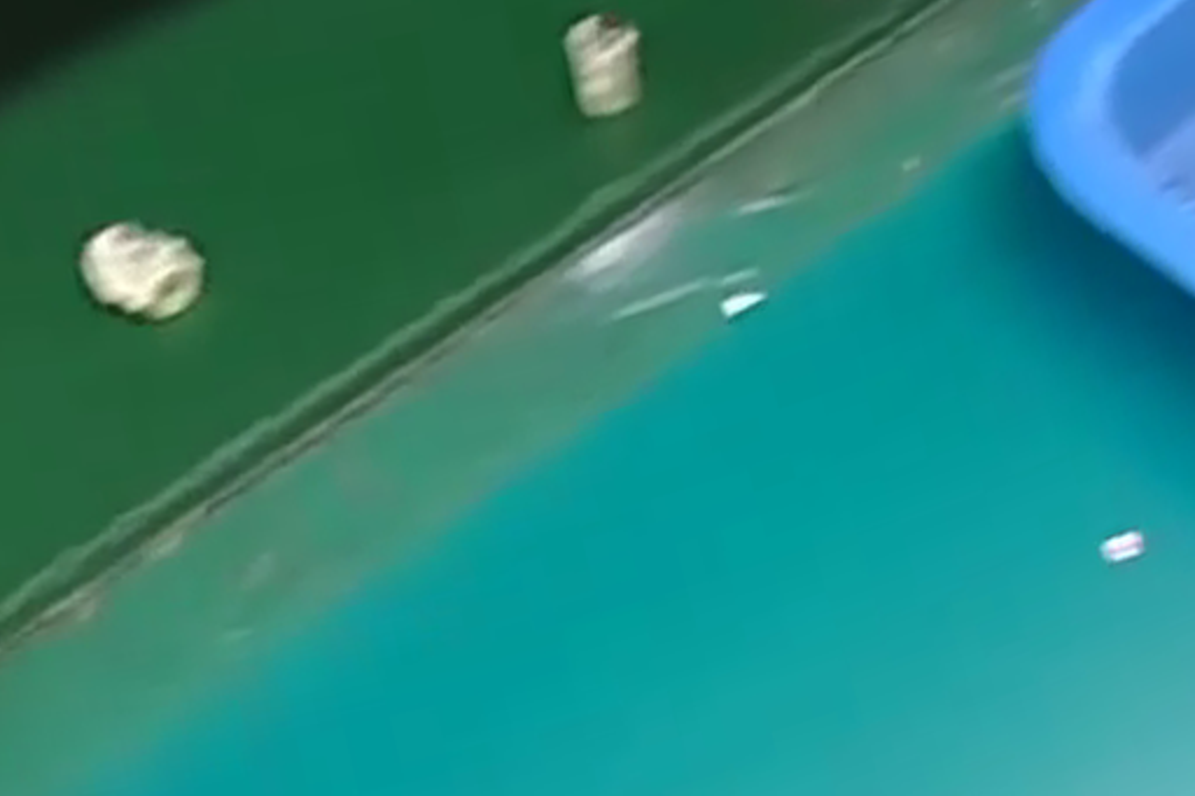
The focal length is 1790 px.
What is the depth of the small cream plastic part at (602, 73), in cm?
46.7
